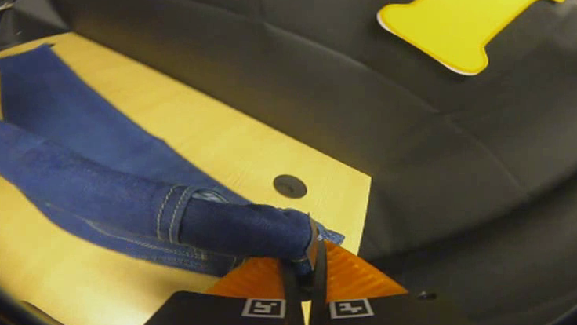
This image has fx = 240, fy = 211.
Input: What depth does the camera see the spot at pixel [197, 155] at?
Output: 0.488 m
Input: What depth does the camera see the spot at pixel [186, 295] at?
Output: 0.070 m
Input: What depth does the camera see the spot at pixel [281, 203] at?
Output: 0.485 m
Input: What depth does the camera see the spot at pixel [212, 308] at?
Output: 0.064 m
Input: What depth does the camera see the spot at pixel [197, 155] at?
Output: 0.489 m
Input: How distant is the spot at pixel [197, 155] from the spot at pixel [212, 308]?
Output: 0.464 m
